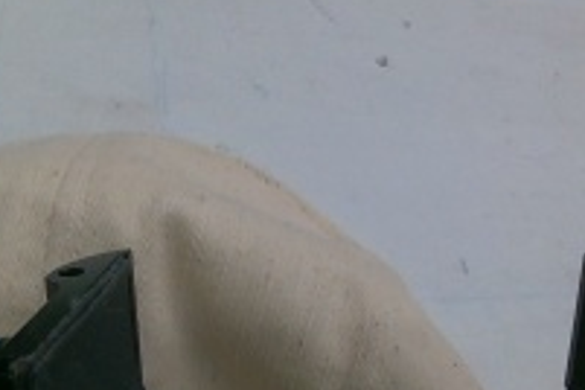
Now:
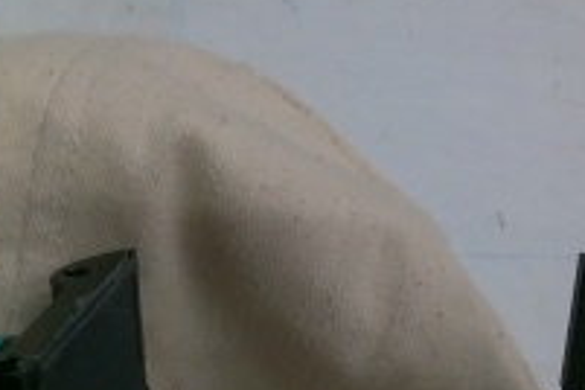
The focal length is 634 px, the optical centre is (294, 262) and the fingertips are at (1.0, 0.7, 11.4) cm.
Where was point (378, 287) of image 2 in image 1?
[342, 328]
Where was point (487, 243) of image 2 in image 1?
[451, 288]
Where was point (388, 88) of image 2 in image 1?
[352, 157]
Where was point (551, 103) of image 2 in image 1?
[503, 157]
